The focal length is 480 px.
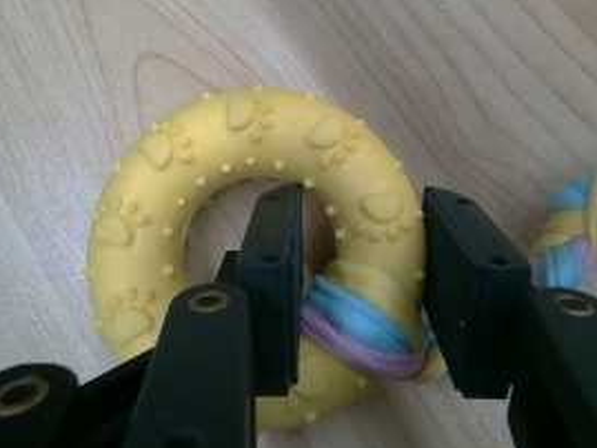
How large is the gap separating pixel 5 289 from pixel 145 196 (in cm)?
5.2

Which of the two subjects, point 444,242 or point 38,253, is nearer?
point 444,242

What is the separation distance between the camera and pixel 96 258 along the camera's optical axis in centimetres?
8.8

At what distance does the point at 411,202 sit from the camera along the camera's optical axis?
0.285 feet

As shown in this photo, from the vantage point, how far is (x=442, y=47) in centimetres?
12.3

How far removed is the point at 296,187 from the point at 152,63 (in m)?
0.060

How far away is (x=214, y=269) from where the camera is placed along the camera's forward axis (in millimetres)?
113

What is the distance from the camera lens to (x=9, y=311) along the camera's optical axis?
11.3 centimetres

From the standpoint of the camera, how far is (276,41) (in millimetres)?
125

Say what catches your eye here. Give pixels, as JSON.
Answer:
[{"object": "yellow ring toy", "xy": [187, 167]}]

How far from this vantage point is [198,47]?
125mm

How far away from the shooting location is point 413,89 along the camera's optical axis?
12.0cm

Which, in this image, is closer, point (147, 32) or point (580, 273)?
point (580, 273)

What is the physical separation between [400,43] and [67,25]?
3.45 inches

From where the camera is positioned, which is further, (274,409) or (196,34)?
(196,34)

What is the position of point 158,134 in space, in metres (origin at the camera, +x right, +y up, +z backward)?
(-0.025, 0.017, -0.089)

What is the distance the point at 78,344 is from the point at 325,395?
6.1 centimetres

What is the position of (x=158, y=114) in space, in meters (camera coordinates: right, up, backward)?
(-0.035, 0.028, -0.122)
